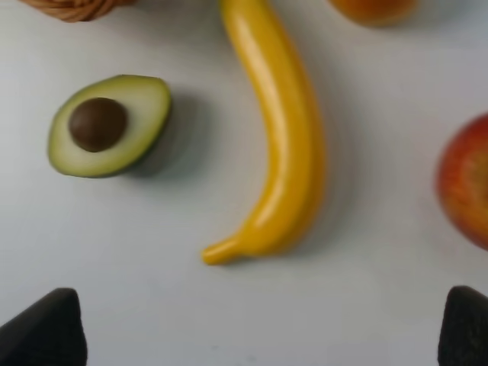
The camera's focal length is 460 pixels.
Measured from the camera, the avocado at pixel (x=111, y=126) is 0.296 meters away.
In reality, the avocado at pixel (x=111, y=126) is 0.077 meters wide.
